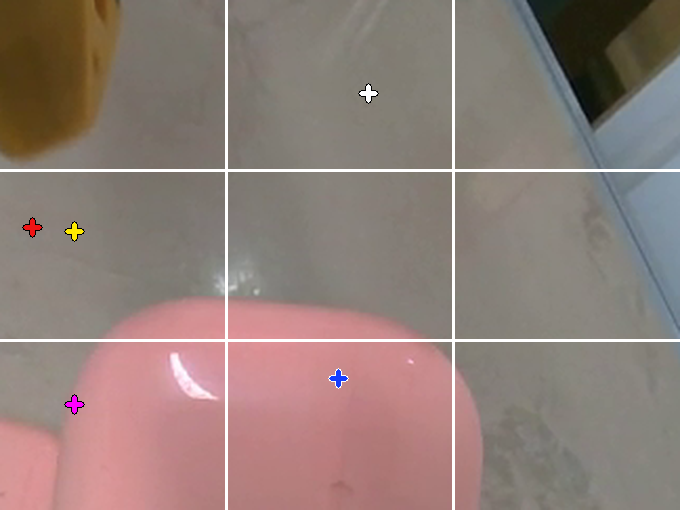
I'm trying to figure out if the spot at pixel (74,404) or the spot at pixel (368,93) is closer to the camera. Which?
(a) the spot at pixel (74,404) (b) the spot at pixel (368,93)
(a) the spot at pixel (74,404)
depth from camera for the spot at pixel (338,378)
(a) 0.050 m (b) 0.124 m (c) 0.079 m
(c) 0.079 m
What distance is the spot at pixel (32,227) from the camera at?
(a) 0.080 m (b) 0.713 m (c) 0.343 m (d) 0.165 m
(c) 0.343 m
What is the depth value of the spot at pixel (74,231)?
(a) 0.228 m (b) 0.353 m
(b) 0.353 m
